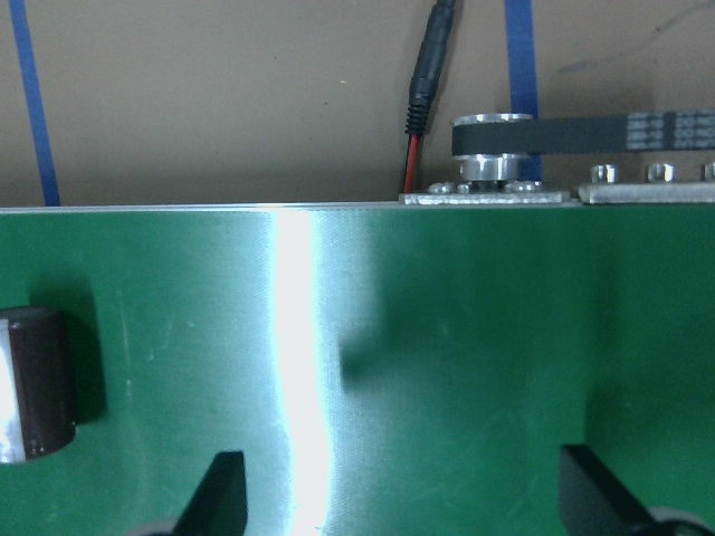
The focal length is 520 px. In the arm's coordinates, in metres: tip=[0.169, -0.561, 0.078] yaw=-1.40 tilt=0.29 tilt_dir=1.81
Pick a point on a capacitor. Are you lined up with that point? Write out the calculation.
Capacitor: at (38, 407)
Going straight down, the gripper lands at: (407, 442)
Gap right in the picture ≈ -0.136 m
Gap up in the picture ≈ 0.005 m
Picture right, in the arm's axes = (cos(yaw), sin(yaw)) = (cos(-1.40), sin(-1.40)) = (0.170, -0.985)
Picture up, in the arm's axes = (-sin(yaw), cos(yaw)) = (0.985, 0.170)
Move = gap right × picture right + gap up × picture up = -0.136 × (0.170, -0.985) + 0.005 × (0.985, 0.170) = (-0.018, 0.135) m
Goal = tip + move = (0.169, -0.561) + (-0.018, 0.135) = (0.151, -0.426) m
Length of the move = √((-0.018)² + 0.135²) = 0.136 m
Lined up (within 0.02 m)? 0.136 ≥ 0.02, so no
